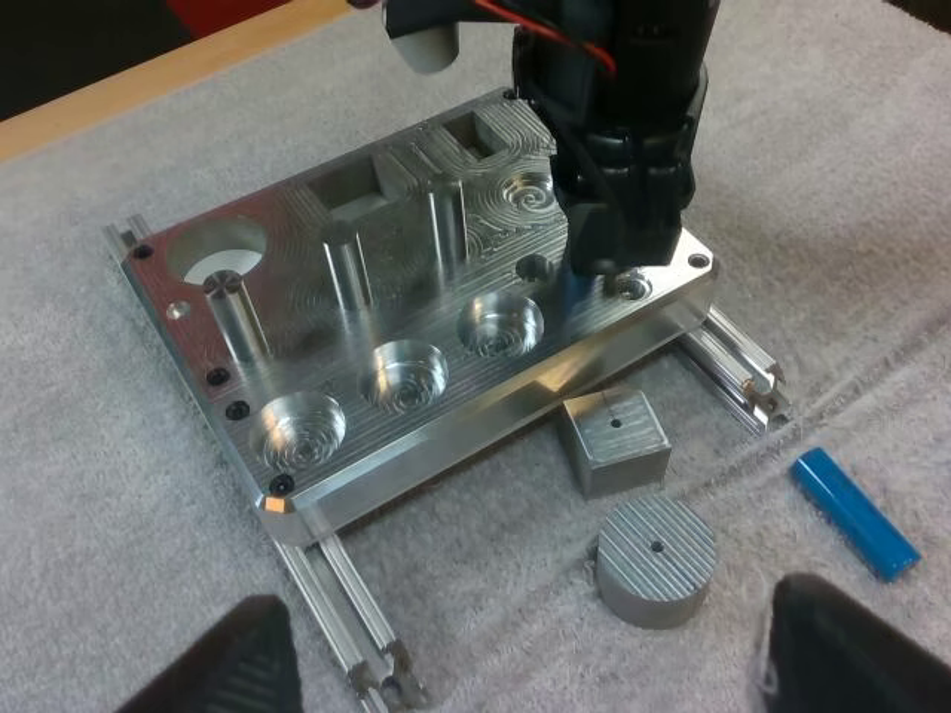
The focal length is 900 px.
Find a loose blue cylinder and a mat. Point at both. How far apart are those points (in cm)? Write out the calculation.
Loose blue cylinder: at (850, 513), depth ~ 40.4 cm
Mat: at (892, 223), depth ~ 53.2 cm
Difference across the image ~ 16.7 cm
Depth difference = 53.2 - 40.4 = 12.8 cm
Straight-line distance = sqrt(difference across the image**2 + depth difference**2) = sqrt(16.7**2 + 12.8**2) = 21.0 cm
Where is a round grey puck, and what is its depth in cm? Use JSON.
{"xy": [654, 554], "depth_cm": 37.9}
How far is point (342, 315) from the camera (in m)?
0.43
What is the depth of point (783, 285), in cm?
50.5
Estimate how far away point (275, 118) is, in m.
0.61
